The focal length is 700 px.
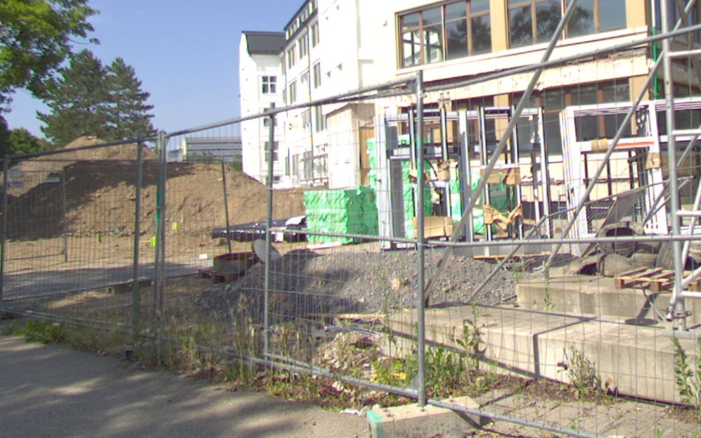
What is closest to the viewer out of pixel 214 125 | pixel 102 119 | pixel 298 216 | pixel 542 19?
pixel 214 125

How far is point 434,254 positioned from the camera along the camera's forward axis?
907cm

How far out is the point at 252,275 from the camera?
34.6 ft

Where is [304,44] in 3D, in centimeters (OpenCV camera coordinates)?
(-459, -1753, 7237)

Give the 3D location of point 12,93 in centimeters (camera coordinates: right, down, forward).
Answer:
(-1066, -396, 2376)

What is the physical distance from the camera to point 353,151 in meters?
43.8

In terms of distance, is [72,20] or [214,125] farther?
[72,20]

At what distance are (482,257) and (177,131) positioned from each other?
5.82 meters

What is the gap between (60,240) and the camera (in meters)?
22.8

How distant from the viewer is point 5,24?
22902mm

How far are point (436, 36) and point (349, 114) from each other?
34.1 feet

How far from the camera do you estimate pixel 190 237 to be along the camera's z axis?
67.7 ft

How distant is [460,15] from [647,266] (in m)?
28.6

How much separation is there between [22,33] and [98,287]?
14408mm

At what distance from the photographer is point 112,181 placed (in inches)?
997

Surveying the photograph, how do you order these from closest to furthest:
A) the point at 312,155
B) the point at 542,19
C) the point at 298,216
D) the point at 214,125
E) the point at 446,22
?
the point at 214,125 < the point at 298,216 < the point at 446,22 < the point at 542,19 < the point at 312,155

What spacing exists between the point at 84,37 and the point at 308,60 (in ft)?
148

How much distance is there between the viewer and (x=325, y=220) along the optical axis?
697 inches

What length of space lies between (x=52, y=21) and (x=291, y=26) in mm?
55362

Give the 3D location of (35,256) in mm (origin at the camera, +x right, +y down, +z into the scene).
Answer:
(-7849, 856, 19111)

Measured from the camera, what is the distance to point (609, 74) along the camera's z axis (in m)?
23.7

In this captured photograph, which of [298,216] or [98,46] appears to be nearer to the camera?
[298,216]

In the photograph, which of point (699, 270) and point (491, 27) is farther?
point (491, 27)
